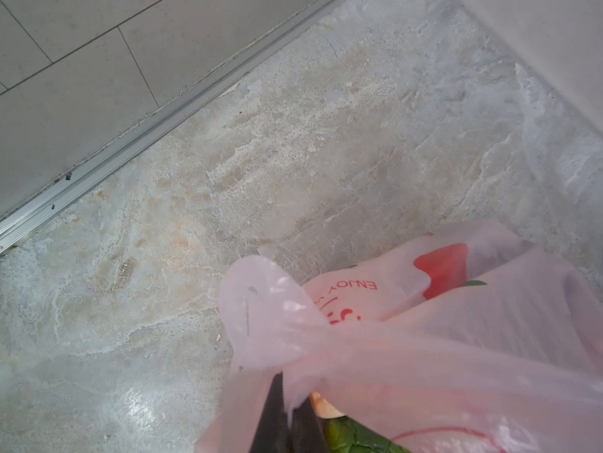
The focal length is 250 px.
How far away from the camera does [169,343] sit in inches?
7.66

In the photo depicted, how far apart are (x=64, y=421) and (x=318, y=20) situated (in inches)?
16.85

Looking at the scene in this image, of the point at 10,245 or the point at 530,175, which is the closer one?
the point at 10,245

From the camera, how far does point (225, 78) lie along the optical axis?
0.877ft

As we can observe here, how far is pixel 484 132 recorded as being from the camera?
0.301m

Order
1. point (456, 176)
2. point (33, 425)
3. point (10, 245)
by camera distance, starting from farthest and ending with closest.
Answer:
point (456, 176), point (10, 245), point (33, 425)

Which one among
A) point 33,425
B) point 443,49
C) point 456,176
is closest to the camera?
point 33,425

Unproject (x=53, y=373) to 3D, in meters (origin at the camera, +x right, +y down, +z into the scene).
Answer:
(-0.190, 0.105, 0.175)

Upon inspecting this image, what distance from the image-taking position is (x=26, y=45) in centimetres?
16.0

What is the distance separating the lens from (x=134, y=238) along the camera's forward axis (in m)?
0.210

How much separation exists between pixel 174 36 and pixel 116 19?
4.7 cm

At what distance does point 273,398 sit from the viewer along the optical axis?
6.9cm

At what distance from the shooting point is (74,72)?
192 mm

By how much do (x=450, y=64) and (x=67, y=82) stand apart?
38.7 centimetres

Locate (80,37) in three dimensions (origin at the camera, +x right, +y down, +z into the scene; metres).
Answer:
(-0.160, -0.128, 0.179)

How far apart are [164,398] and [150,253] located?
109mm

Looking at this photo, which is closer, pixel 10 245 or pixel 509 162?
pixel 10 245

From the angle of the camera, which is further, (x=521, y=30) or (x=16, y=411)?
(x=521, y=30)

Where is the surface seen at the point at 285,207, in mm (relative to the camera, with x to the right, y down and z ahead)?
(-17, -15, 240)

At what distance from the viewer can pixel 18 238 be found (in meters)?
0.195

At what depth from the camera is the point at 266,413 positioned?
0.064m

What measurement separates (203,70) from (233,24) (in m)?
0.049

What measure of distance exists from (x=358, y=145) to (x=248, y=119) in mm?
115
